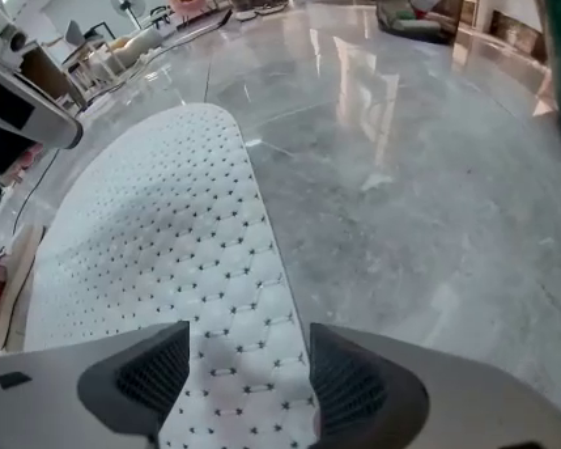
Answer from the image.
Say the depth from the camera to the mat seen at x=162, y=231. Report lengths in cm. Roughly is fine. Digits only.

15

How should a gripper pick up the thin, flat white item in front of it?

Pinch it gently by an edge.

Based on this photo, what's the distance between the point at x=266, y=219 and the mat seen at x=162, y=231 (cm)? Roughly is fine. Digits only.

9

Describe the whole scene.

A gripper with dark, ribbed finger pads is held over a white, rounded-edge mat. The mat lies on a glossy grey surface that reflects light. Various cluttered items are visible in the background along the top and left.

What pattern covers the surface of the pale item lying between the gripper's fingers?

It has rows of small dark marks repeated across its white surface.

